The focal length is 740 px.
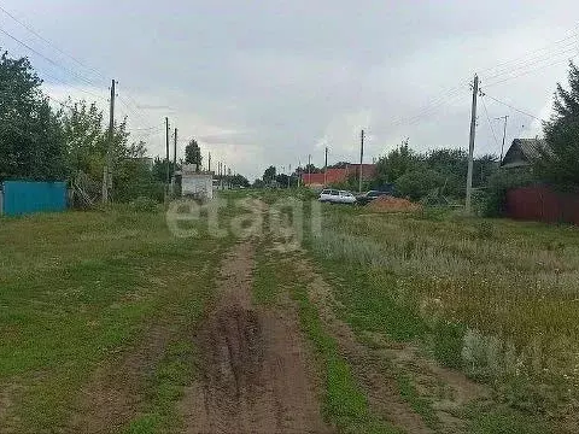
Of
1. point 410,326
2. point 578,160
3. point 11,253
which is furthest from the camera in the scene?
point 578,160

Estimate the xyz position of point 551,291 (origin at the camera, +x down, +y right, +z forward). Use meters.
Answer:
(1.11, 3.92, 11.32)

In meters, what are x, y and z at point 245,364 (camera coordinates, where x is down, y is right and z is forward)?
(1.47, -0.44, 7.34)

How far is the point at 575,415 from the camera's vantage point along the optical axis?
5.82m

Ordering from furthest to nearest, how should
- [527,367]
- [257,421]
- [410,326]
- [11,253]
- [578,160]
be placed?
[578,160] > [11,253] > [410,326] > [527,367] > [257,421]

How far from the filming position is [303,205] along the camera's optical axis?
52.5 meters

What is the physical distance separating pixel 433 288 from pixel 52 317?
19.4ft

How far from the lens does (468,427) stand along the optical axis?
5529mm

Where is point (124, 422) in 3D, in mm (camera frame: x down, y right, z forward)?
(1502, -1203, 5333)

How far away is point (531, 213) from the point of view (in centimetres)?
3791

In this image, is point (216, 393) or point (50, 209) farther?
point (50, 209)

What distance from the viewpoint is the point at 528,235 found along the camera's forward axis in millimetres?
26782

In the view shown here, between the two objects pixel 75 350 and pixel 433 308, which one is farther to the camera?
pixel 433 308

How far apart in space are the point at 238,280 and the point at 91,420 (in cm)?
872

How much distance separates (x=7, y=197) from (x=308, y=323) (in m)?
24.0

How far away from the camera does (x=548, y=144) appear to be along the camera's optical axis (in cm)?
3136

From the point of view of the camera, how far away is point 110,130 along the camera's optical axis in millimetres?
35700

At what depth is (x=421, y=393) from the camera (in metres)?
6.48

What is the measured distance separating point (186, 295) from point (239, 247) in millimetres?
9500

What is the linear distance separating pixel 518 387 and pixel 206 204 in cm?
4796

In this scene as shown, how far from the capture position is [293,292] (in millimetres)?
12557

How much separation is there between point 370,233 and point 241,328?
1579cm

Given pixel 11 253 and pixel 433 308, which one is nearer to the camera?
pixel 433 308
